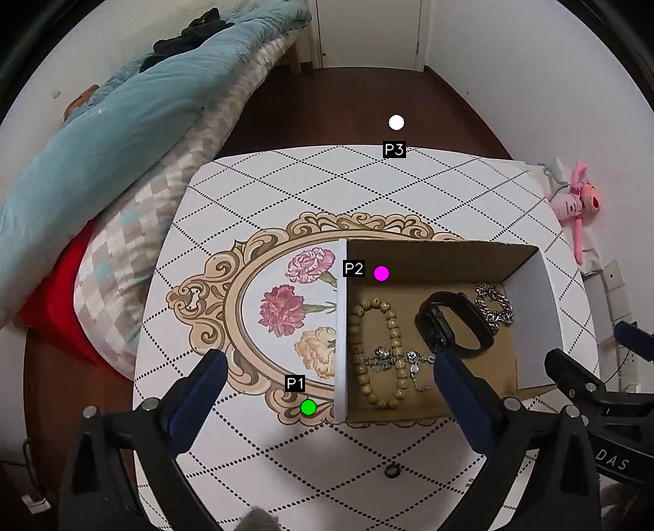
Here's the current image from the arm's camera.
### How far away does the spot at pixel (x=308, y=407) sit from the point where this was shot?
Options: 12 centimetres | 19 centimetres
19 centimetres

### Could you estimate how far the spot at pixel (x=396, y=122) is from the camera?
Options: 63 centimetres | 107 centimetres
107 centimetres

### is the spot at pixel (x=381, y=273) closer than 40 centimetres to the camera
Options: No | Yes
Yes

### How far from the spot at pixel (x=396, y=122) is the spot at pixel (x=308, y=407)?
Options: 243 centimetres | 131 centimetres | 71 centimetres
131 centimetres

